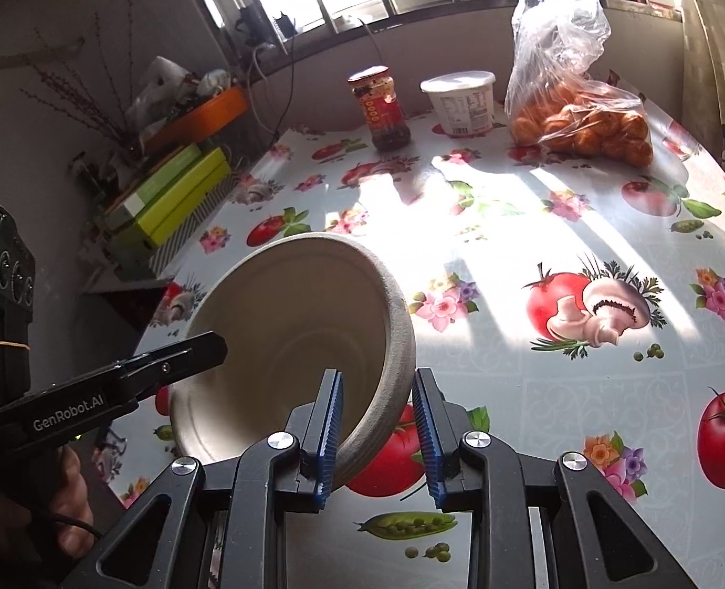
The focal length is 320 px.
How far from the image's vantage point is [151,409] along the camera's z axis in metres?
0.29

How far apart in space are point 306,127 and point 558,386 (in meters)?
0.76

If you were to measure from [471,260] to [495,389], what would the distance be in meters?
0.12

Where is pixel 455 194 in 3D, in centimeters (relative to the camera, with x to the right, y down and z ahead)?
(10.4, -11.3, 34.2)

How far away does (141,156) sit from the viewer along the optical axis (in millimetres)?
717

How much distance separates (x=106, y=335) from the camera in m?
0.89

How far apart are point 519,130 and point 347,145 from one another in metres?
0.35

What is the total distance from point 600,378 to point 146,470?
40.1 centimetres

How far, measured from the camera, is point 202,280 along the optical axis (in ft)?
1.41

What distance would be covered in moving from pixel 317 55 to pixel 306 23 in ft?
0.36

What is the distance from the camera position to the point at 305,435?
0.08 metres

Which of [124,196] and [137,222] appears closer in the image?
[137,222]

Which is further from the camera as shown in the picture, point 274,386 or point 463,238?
point 463,238

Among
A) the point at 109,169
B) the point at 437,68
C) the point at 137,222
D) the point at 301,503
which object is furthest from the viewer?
the point at 109,169

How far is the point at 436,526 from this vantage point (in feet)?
0.47

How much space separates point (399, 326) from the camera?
0.380 ft

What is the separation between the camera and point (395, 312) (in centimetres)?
11.9

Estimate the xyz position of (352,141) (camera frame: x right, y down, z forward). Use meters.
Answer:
(-0.023, -0.307, 0.597)

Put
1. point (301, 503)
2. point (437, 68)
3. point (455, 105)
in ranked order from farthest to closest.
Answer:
point (437, 68), point (455, 105), point (301, 503)

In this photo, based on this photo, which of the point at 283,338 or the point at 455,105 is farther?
the point at 455,105

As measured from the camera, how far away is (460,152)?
41.0 centimetres

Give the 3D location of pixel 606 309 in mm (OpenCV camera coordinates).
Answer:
(177, 11, 186)

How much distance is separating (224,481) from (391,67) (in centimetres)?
73.3
